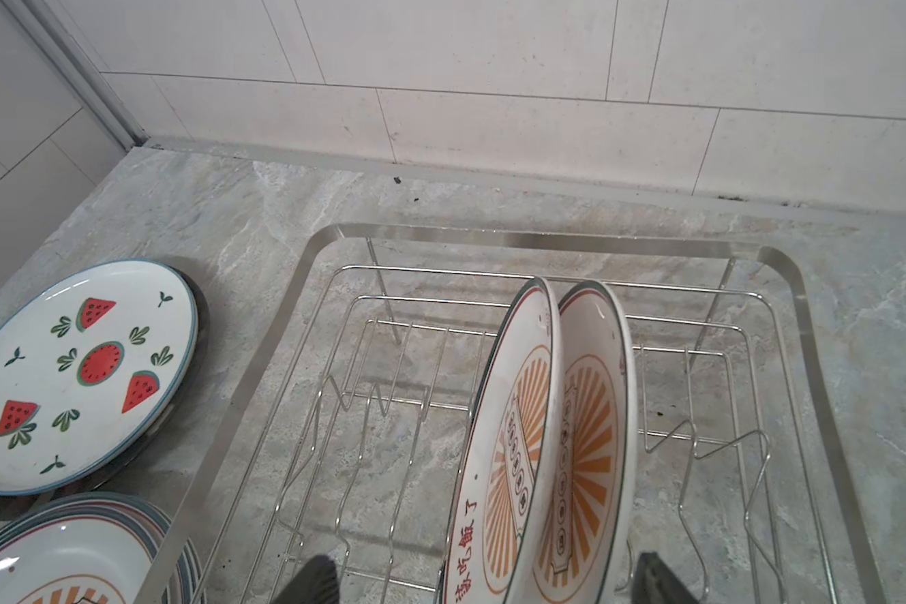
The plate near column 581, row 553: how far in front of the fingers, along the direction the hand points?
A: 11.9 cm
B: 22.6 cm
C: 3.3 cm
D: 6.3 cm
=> D
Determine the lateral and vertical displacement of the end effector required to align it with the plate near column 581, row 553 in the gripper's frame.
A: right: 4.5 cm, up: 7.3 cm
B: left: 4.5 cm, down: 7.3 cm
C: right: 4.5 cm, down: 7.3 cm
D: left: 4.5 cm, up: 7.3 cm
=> C
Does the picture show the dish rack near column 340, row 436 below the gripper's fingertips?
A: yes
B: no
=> B
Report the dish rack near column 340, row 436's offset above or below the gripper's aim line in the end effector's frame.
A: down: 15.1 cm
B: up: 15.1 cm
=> A
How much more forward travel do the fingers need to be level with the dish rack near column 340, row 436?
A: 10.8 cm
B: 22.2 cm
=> B
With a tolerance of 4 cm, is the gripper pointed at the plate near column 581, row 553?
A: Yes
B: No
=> B
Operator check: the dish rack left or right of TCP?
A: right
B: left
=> B
